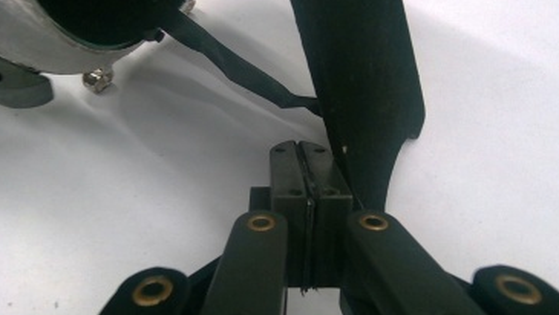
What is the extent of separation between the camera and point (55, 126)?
4.96 inches

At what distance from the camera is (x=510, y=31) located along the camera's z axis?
17.7cm

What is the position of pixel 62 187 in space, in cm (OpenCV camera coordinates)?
(-7.7, 1.1, 11.4)

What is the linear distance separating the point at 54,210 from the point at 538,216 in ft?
0.562

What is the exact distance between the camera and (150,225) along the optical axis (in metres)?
0.110

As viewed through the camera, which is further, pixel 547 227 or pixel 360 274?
pixel 547 227

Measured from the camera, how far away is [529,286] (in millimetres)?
56

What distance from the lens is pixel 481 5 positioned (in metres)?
0.186

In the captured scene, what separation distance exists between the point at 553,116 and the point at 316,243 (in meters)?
0.138

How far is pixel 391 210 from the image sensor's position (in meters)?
0.117

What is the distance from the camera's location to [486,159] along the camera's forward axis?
0.441 ft

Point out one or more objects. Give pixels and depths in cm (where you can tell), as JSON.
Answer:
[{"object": "black easel leg", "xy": [359, 57]}, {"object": "thin black strap", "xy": [236, 69], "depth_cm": 14.0}]

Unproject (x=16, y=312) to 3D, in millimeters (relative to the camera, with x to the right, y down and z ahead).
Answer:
(-76, 45, 94)

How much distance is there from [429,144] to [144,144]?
0.113 meters

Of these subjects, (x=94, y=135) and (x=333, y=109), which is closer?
(x=333, y=109)

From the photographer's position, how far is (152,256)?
0.346 ft

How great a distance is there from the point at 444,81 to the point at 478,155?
3.9 cm

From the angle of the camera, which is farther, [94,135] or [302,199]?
[94,135]
